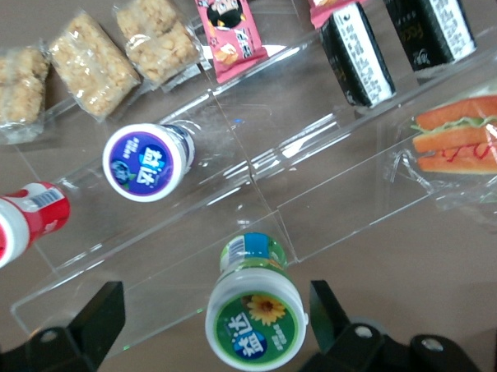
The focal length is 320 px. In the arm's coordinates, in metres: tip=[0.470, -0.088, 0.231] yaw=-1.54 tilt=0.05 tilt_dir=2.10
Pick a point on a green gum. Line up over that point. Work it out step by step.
Green gum: pixel (256, 313)
Spot straight below the gripper: (241, 189)
Error right in the image ~ 0.018 m
Error up in the image ~ -0.021 m
Image right, in the arm's axes = (cos(yaw), sin(yaw)) = (cos(-1.54), sin(-1.54)) = (0.031, -1.000)
Image up, in the arm's axes = (-sin(yaw), cos(yaw)) = (1.000, 0.031)
Move = error right * image right + error up * image up = 0.018 * (0.031, -1.000) + (-0.021) * (1.000, 0.031) = (-0.020, -0.019) m
New position = tip + move = (0.470, -0.088) + (-0.020, -0.019) = (0.450, -0.107) m
Length of the move = sqrt((-0.020)**2 + (-0.019)**2) = 0.028 m
Already lined up (within 0.02 m)? 0.028 >= 0.02, so no
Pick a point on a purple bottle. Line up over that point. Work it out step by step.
Purple bottle: pixel (147, 162)
Spot straight below the gripper: (241, 189)
Error right in the image ~ -0.055 m
Error up in the image ~ 0.054 m
Image right, in the arm's axes = (cos(yaw), sin(yaw)) = (cos(-1.54), sin(-1.54)) = (0.031, -1.000)
Image up, in the arm's axes = (-sin(yaw), cos(yaw)) = (1.000, 0.031)
Move = error right * image right + error up * image up = -0.055 * (0.031, -1.000) + 0.054 * (1.000, 0.031) = (0.052, 0.057) m
New position = tip + move = (0.470, -0.088) + (0.052, 0.057) = (0.522, -0.031) m
Length of the move = sqrt(0.052**2 + 0.057**2) = 0.077 m
Already lined up (within 0.02 m)? 0.077 >= 0.02, so no
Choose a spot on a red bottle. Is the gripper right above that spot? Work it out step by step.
Red bottle: pixel (10, 225)
Spot straight below the gripper: (241, 189)
Error right in the image ~ -0.160 m
Error up in the image ~ 0.009 m, ignoring height (the point only appears below the landing spot because of the viewpoint)
Image right, in the arm's axes = (cos(yaw), sin(yaw)) = (cos(-1.54), sin(-1.54)) = (0.031, -1.000)
Image up, in the arm's axes = (-sin(yaw), cos(yaw)) = (1.000, 0.031)
Move = error right * image right + error up * image up = -0.160 * (0.031, -1.000) + 0.009 * (1.000, 0.031) = (0.004, 0.160) m
New position = tip + move = (0.470, -0.088) + (0.004, 0.160) = (0.474, 0.072) m
Length of the move = sqrt(0.004**2 + 0.160**2) = 0.160 m
Lined up (within 0.02 m)? 0.160 >= 0.02, so no
